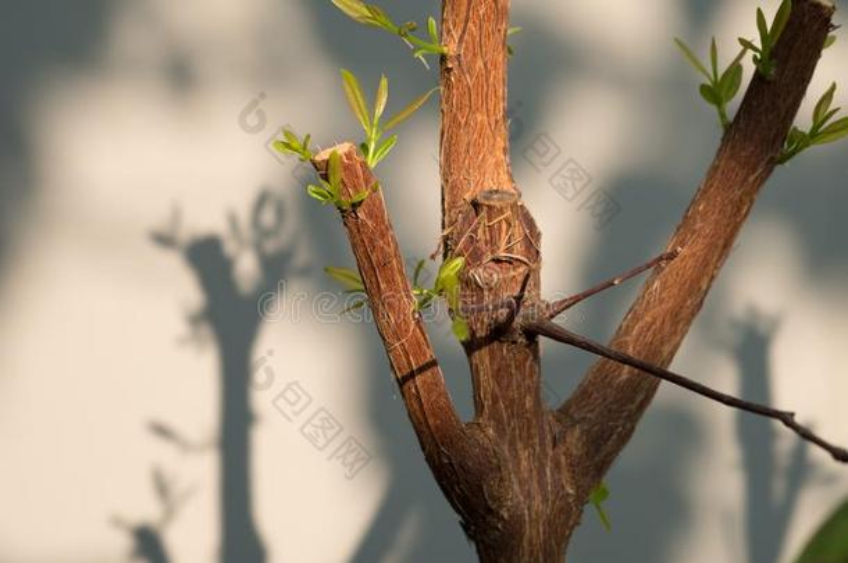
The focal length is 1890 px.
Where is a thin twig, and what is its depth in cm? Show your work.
Pixel: (608, 284)
Edges: (548, 313), (679, 250)
Span in pixels = √((679 − 548)² + (313 − 250)²) = 145 px
Actual span ≈ 7.1 cm
Distance = focal length × actual span ÷ span in pixels = 1890 × 7.1 ÷ 145 = 92.5 cm
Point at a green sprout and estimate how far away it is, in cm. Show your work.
Pixel: (374, 117)
Edges: (349, 71), (387, 154)
Span in pixels = √((387 − 349)² + (154 − 71)²) = 91 px
Actual span ≈ 4.4 cm
Distance = focal length × actual span ÷ span in pixels = 1890 × 4.4 ÷ 91 = 91.4 cm
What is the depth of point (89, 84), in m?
1.297
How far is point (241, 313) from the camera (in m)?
1.338
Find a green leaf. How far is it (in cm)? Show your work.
Pixel: (356, 99)
Edges: (344, 68), (367, 132)
Span in pixels = √((367 − 344)² + (132 − 68)²) = 68 px
Actual span ≈ 3.3 cm
Distance = focal length × actual span ÷ span in pixels = 1890 × 3.3 ÷ 68 = 91.7 cm
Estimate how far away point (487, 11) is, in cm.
91.8
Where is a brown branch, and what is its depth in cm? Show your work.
Pixel: (396, 310)
Edges: (341, 146), (446, 463)
Span in pixels = √((446 − 341)² + (463 − 146)²) = 334 px
Actual span ≈ 15.9 cm
Distance = focal length × actual span ÷ span in pixels = 1890 × 15.9 ÷ 334 = 90.0 cm
